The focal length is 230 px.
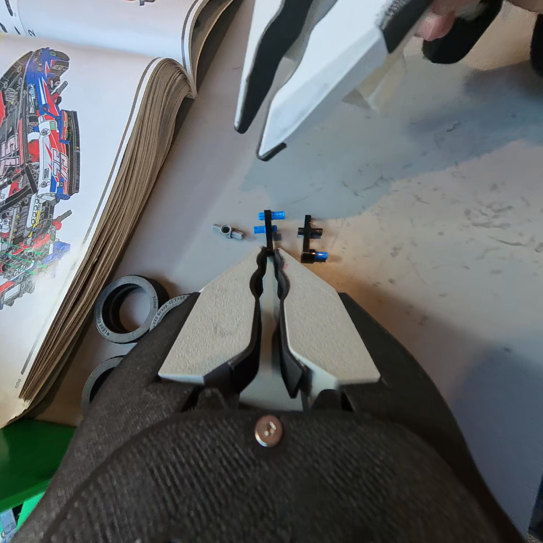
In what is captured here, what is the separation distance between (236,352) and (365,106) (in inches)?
5.34

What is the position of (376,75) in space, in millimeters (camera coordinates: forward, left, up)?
(105, -48, 90)

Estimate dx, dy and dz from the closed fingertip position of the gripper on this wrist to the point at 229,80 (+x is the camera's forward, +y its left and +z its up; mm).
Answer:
(41, 35, 147)

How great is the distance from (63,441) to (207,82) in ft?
0.879

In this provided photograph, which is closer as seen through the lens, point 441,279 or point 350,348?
point 350,348

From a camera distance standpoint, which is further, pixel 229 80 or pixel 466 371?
pixel 229 80

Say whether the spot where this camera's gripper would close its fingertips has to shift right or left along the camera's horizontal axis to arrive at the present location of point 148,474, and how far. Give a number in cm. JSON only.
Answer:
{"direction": "left", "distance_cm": 2.3}

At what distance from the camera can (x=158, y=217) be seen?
0.170 metres

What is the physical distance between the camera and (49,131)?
16.0 cm

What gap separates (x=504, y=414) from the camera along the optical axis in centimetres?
12.2

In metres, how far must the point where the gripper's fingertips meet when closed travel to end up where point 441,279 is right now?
0.108

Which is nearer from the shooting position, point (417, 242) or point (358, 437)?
point (358, 437)

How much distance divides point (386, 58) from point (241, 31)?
0.639ft

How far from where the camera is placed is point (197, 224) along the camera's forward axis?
166mm

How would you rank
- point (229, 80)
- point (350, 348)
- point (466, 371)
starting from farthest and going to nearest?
1. point (229, 80)
2. point (466, 371)
3. point (350, 348)

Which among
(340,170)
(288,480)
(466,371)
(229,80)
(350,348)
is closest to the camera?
(288,480)

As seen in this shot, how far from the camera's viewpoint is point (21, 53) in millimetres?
166

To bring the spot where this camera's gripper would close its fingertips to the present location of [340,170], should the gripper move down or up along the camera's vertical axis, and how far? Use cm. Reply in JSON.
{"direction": "up", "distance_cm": 5.8}

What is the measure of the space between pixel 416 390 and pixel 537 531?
5.59 inches

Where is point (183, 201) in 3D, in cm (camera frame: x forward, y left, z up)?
(17.1, 6.6, 5.3)

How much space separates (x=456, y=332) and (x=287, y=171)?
15.0 cm

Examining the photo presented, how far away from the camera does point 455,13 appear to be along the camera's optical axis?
118mm

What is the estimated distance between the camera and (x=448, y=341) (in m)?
0.133

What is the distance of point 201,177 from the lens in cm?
17.4

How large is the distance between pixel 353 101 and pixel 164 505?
0.159 meters

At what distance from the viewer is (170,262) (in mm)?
161

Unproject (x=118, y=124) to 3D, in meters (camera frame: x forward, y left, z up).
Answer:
(0.147, 0.099, 0.095)
